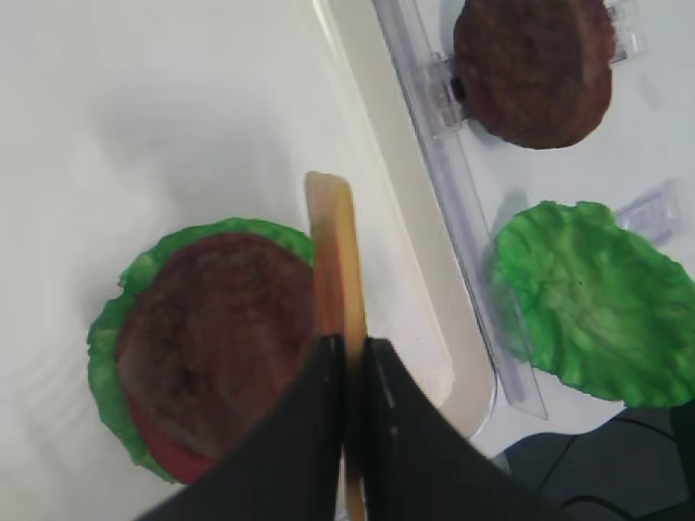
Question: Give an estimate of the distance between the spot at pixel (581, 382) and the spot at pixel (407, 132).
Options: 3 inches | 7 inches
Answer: 7 inches

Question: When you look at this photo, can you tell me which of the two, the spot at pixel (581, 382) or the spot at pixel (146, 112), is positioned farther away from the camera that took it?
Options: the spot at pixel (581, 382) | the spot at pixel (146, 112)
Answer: the spot at pixel (581, 382)

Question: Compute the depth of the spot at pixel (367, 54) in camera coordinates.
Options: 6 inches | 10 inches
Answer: 10 inches

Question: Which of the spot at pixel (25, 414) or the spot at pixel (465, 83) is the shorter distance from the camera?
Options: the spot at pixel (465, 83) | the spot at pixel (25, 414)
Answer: the spot at pixel (25, 414)

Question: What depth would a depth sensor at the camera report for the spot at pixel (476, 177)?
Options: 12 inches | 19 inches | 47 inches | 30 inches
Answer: 12 inches

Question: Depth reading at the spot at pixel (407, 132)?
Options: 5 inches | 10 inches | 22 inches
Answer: 10 inches

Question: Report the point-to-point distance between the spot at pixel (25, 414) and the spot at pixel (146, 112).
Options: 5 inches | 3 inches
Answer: 5 inches

